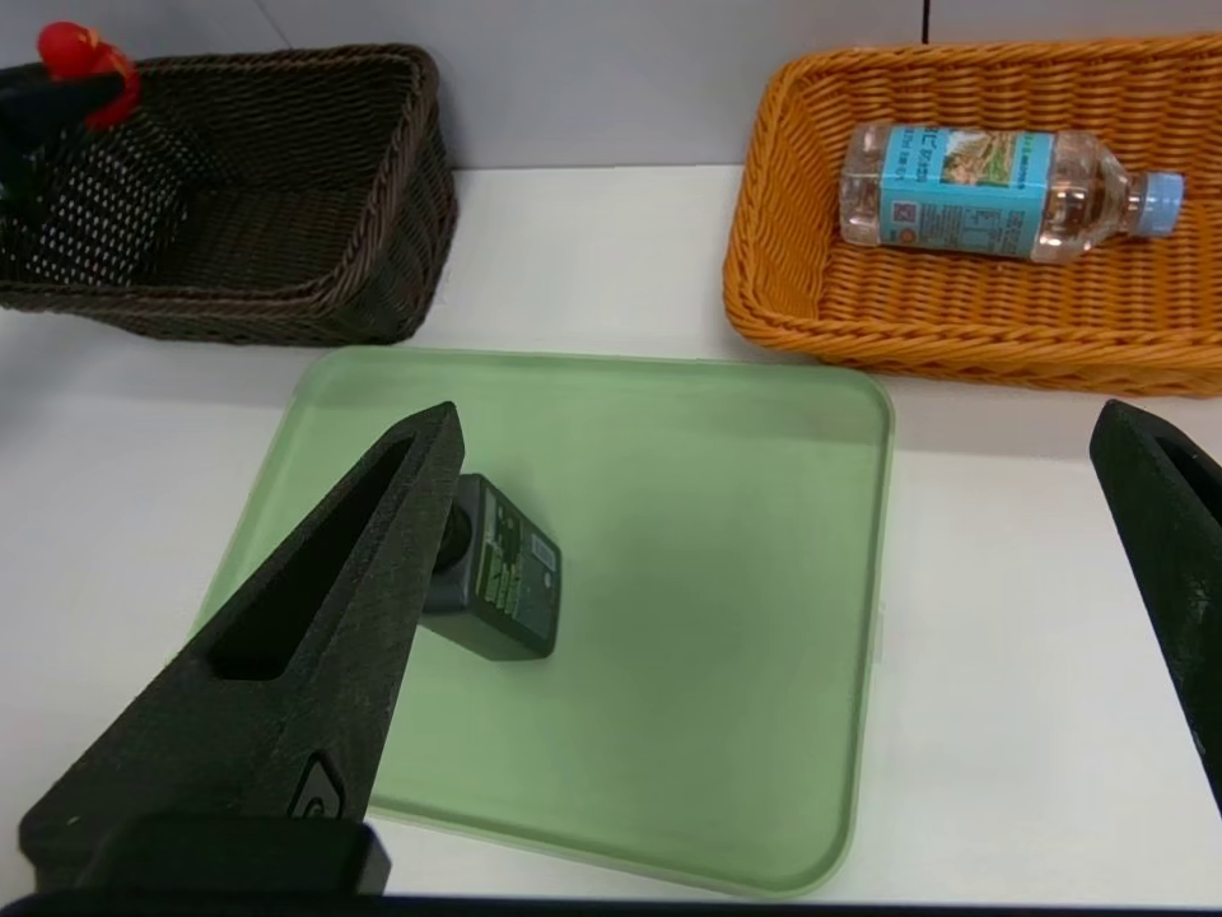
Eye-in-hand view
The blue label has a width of 8.3 centimetres.
